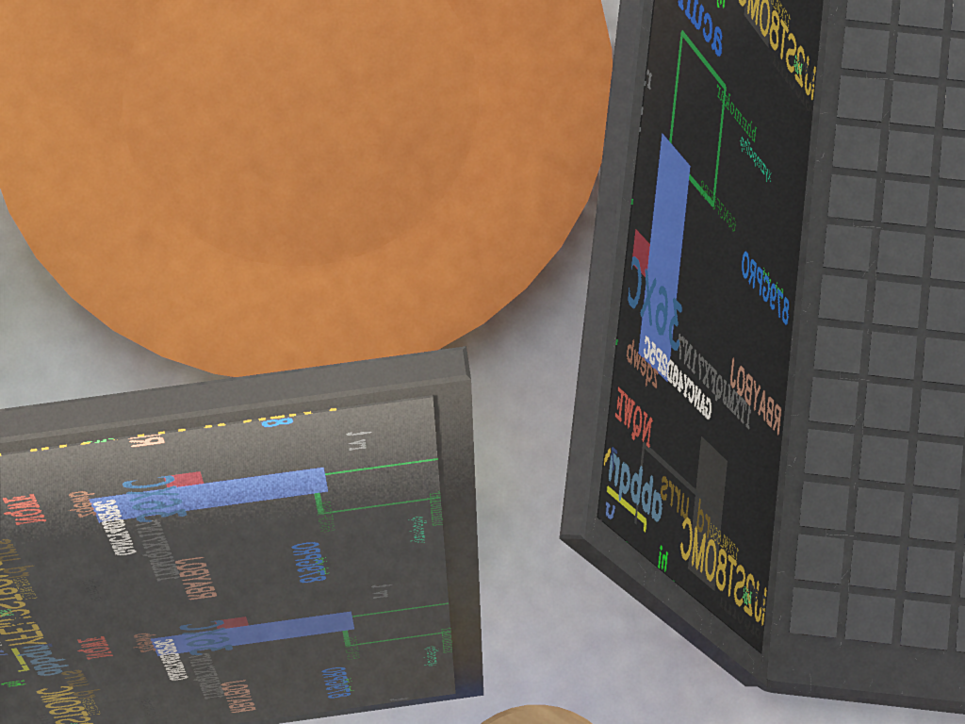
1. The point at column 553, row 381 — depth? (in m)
Its depth is about 1.25m.
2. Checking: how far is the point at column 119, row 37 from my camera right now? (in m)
Estimated at 1.28m.
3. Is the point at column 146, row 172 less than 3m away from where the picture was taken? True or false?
true
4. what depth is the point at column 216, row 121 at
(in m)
It's 1.28m away.
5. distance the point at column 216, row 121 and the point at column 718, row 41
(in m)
Straight line: 0.21m.
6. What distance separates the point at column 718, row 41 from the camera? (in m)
Roughly 1.16m from the viewpoint.
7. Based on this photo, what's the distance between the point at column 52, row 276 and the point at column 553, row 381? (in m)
Looks like 0.18m.
